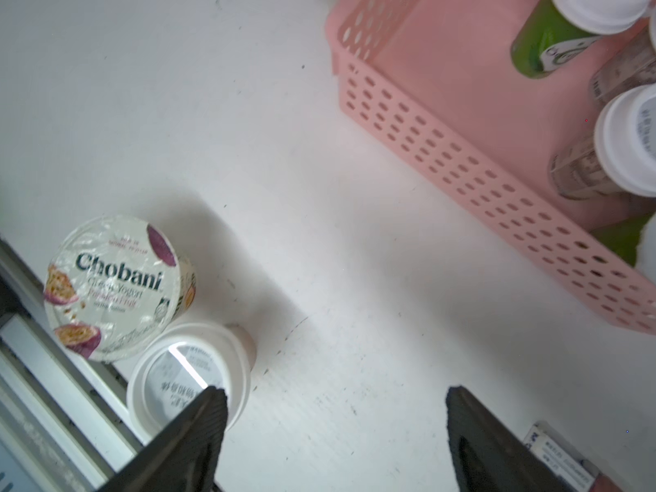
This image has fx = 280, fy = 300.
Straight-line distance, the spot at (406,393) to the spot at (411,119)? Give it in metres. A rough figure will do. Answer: 0.21 m
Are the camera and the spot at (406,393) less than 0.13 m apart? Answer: No
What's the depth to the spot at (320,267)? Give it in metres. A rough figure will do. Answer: 0.25 m
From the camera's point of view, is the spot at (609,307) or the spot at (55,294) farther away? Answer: The spot at (609,307)
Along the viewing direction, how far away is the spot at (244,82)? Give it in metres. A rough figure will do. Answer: 0.27 m
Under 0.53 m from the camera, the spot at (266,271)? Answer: Yes
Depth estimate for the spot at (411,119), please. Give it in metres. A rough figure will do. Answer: 0.21 m
